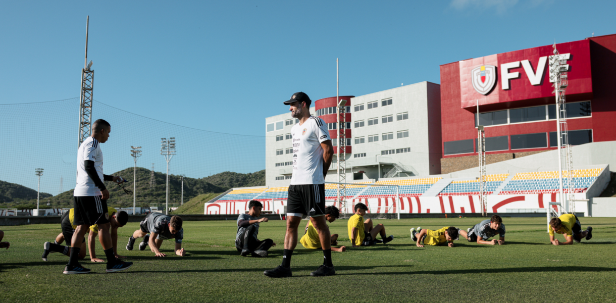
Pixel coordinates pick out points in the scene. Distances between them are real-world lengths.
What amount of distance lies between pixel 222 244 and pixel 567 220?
666 cm

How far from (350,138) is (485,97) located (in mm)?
20544

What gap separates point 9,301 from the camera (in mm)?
2979

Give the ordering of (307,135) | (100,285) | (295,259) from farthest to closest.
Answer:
(295,259) → (307,135) → (100,285)

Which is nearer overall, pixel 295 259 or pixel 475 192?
pixel 295 259

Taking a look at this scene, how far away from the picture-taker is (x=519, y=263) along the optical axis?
16.5ft

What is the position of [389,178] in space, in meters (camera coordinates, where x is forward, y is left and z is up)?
(47.41, -9.17, -3.06)

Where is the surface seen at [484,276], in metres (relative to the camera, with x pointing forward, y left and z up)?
(4.02, -1.70, -1.20)

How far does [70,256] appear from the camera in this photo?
4387 millimetres

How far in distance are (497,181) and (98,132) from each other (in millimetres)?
37680

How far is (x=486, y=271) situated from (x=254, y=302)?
8.63 feet

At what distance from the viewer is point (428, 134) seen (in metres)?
49.0

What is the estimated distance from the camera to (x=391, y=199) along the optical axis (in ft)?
128

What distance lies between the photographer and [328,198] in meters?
36.7

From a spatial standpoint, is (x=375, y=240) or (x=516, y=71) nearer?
(x=375, y=240)

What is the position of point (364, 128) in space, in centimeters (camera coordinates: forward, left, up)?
(5575, -749, 312)

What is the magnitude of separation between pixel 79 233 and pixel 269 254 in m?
2.77

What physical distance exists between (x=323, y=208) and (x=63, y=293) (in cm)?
241

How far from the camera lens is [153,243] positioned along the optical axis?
6.18 metres

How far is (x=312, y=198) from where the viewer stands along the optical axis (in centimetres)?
438

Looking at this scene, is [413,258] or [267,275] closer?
[267,275]

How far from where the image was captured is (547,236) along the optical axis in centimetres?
1005

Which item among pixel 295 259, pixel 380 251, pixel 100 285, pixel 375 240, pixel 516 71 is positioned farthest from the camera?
pixel 516 71
